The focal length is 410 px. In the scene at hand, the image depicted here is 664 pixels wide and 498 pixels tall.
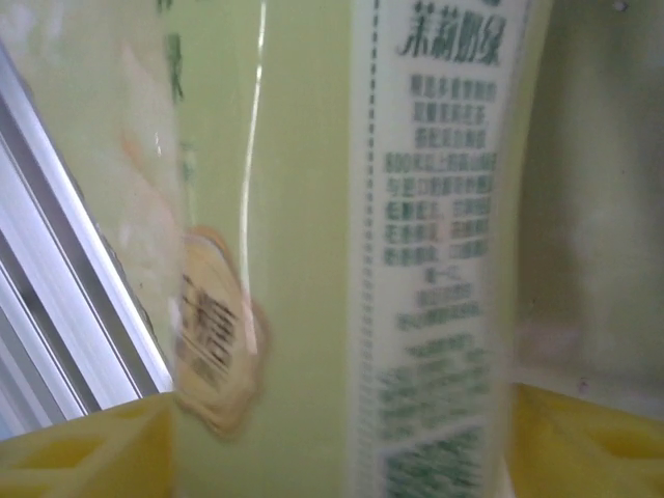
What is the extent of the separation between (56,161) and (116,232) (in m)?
0.029

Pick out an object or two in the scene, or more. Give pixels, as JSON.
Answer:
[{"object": "green-label bottle", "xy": [416, 248]}]

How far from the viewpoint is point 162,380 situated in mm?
138

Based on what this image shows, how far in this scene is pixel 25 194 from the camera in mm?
131

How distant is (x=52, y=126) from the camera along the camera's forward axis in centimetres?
12.1

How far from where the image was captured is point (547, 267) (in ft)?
0.314

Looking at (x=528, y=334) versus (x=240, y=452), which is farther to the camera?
(x=528, y=334)

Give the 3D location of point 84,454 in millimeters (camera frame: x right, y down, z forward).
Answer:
(-45, 37, 72)

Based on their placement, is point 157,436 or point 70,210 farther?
point 70,210

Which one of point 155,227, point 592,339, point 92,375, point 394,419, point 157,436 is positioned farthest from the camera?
point 92,375

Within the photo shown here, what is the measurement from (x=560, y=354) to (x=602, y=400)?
0.053 ft

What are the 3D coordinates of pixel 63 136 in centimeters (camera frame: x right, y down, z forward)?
(-8.2, -3.4, 12.1)

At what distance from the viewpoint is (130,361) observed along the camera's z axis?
0.457ft

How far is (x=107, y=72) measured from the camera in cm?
11.1

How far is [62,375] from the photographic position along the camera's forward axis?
15.0 cm

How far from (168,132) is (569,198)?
10.4 centimetres

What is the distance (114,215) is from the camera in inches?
4.88

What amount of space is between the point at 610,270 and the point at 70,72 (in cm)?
15.2
